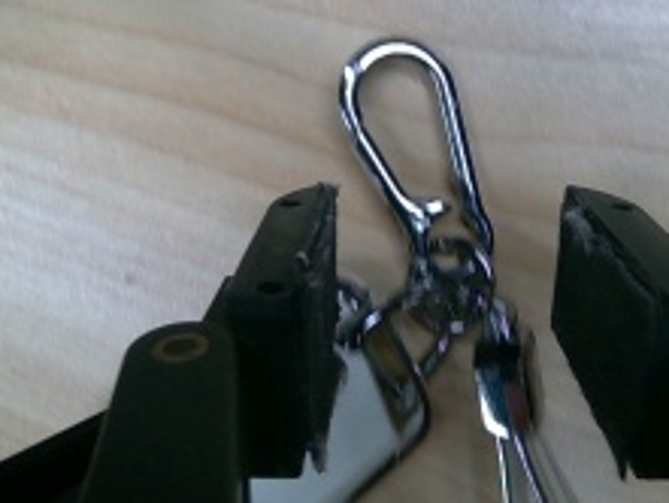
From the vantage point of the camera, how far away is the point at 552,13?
118mm

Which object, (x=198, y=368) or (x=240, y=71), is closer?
(x=198, y=368)

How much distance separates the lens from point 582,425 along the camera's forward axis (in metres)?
0.130

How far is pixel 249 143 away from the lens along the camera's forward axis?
126 millimetres

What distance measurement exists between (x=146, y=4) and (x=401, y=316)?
0.248 feet

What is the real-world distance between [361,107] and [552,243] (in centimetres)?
4.5

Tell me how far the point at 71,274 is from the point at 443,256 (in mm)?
72

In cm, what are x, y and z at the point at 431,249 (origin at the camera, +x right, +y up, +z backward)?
(1.8, 0.0, -12.2)

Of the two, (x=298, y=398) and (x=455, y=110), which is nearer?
(x=298, y=398)

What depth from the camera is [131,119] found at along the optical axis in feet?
0.416

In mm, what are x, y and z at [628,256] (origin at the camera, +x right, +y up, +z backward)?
(36, -1, -77)

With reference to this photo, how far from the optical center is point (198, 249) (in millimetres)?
129

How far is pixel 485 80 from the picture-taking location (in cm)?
12.0

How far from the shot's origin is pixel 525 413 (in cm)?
12.7

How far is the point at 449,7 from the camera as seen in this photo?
119 millimetres

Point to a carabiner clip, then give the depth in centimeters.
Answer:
(407, 128), 12.3 centimeters

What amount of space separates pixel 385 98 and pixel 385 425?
0.060 metres
